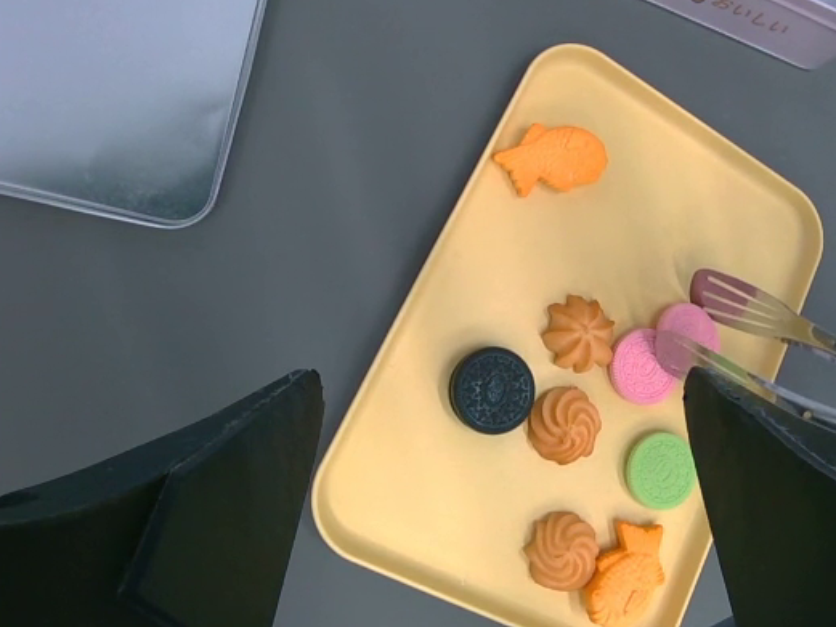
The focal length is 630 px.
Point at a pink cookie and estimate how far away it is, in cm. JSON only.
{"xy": [685, 327], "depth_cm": 36.6}
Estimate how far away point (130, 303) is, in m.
0.29
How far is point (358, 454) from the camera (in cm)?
31.6
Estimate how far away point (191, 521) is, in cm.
8.8
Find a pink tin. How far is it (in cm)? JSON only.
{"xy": [730, 7], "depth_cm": 37.5}
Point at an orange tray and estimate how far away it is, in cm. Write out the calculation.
Position in the image: (666, 177)
Opposite edges: (468, 608), (708, 127)
Apparent size = sqrt((708 - 468)^2 + (608 - 127)^2) = 538 px
Actual size: about 30.7 cm
Depth = focal length * actual size / apparent size = 630 * 30.7 / 538 = 35.9 cm
